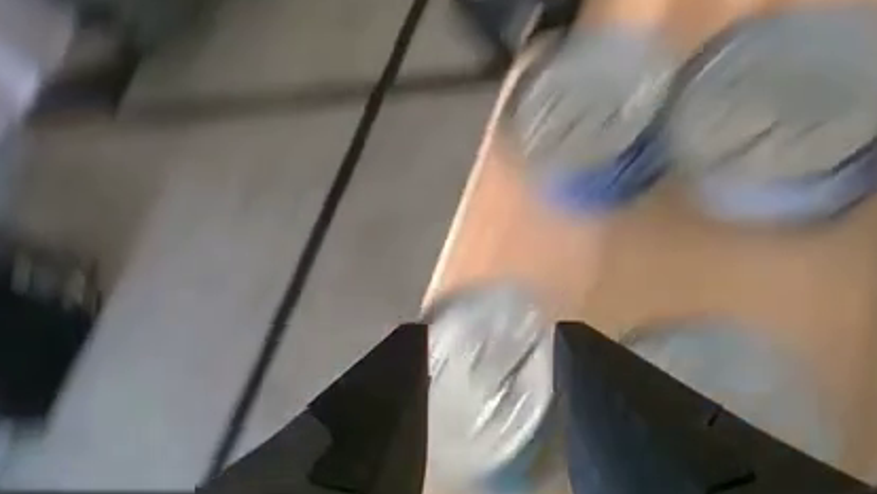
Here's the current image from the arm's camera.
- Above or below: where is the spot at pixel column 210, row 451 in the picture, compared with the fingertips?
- In the picture, the spot at pixel column 210, row 451 is below the fingertips.
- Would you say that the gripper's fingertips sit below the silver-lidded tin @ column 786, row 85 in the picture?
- Yes.
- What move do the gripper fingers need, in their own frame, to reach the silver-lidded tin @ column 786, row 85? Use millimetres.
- Travel 122 millimetres right, 21 millimetres up and 167 millimetres forward.
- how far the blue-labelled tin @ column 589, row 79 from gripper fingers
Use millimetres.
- approx 237 millimetres
